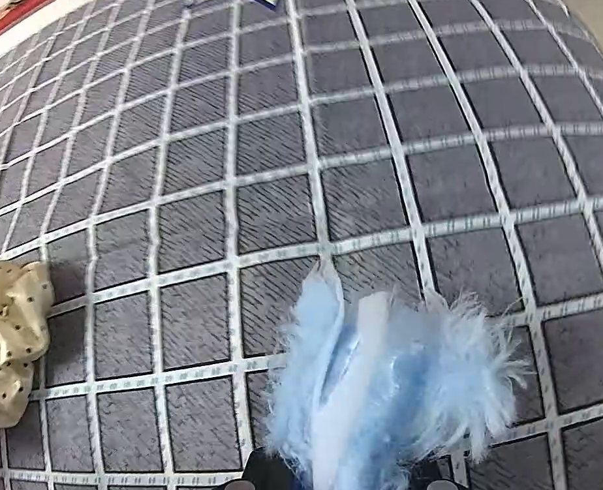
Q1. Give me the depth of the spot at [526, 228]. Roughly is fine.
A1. About 15 cm.

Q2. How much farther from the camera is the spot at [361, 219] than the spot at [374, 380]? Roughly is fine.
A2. About 9 cm.

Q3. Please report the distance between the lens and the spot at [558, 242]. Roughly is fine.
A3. About 14 cm.

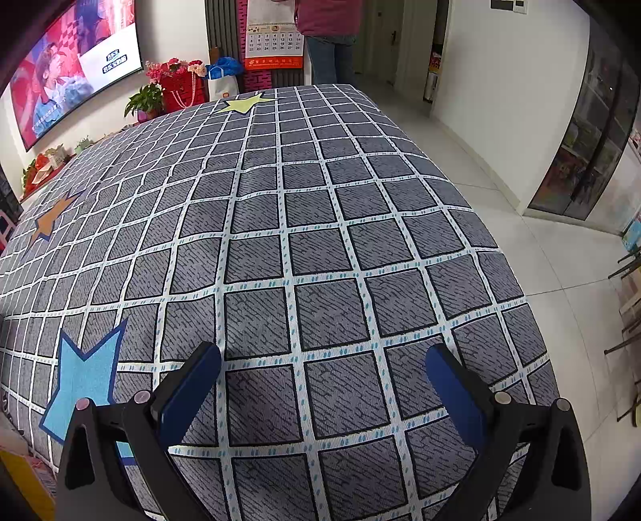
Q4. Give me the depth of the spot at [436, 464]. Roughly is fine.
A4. About 8 cm.

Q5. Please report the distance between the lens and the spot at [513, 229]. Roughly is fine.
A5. About 106 cm.

